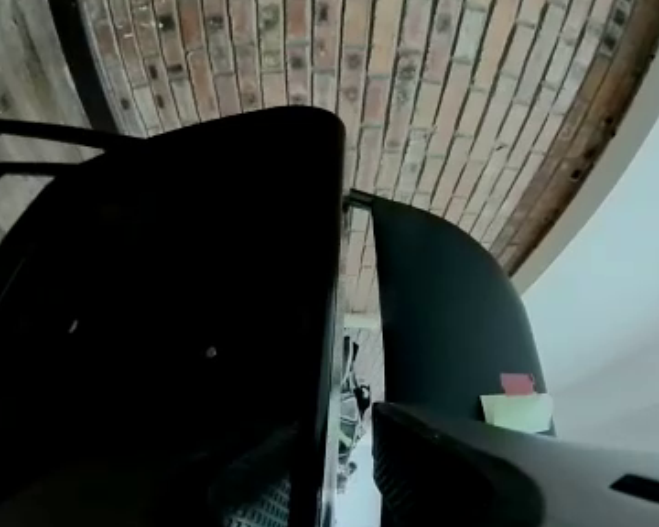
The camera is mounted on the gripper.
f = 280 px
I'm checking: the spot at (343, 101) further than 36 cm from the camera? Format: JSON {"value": true}
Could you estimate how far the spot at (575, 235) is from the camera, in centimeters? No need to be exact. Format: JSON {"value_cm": 63}
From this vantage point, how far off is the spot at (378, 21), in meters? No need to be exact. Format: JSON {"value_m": 0.44}
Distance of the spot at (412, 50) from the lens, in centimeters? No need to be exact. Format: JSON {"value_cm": 47}
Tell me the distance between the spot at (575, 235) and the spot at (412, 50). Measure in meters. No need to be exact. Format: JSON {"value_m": 0.67}
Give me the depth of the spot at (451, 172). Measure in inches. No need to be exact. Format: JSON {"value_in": 27}
